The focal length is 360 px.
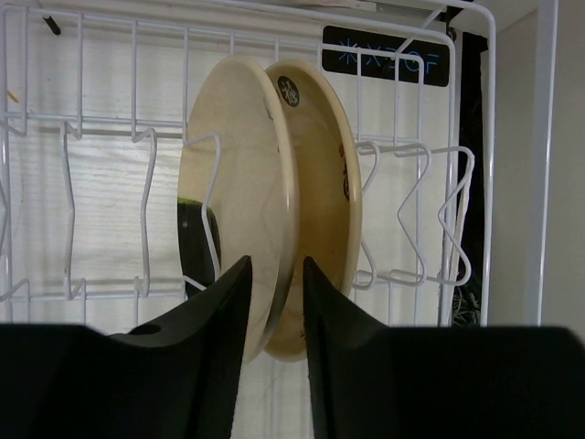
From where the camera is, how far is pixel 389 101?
283 mm

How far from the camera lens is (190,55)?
25.0cm

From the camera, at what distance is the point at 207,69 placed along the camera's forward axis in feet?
0.828

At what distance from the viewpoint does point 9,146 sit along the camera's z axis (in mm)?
230

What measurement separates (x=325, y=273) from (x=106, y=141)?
0.186 m

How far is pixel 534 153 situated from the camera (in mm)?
187

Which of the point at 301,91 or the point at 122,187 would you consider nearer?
the point at 301,91

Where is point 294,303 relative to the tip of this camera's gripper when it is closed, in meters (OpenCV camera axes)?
(0.007, 0.019, 0.015)

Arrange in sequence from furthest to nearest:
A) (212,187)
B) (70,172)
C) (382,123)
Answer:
(382,123), (70,172), (212,187)

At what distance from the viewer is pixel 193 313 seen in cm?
8.7

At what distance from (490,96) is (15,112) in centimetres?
30.0

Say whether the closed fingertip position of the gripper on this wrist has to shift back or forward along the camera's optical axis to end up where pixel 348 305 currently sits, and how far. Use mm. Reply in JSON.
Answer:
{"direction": "back", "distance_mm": 55}

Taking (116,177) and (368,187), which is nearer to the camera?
(116,177)

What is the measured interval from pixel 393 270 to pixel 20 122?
288mm

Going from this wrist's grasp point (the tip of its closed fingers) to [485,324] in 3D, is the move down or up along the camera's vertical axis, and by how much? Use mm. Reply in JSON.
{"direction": "down", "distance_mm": 46}

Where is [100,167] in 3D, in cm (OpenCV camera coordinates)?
(-13.1, -3.9, 24.2)

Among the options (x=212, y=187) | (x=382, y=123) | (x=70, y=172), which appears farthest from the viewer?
(x=382, y=123)

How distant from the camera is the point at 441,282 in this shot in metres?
0.278

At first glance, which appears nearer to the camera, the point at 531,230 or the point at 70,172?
the point at 531,230

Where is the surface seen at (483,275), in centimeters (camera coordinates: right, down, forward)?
(11.8, 3.1, 22.0)

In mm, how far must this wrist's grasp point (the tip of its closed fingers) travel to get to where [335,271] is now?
25

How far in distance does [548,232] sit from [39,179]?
0.372 metres

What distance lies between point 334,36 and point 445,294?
23.0 centimetres

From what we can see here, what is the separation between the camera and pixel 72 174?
239mm

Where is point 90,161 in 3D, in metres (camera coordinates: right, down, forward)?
(-0.137, -0.043, 0.240)

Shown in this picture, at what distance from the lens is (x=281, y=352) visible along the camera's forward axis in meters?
0.171

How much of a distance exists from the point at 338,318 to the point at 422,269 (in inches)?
9.39
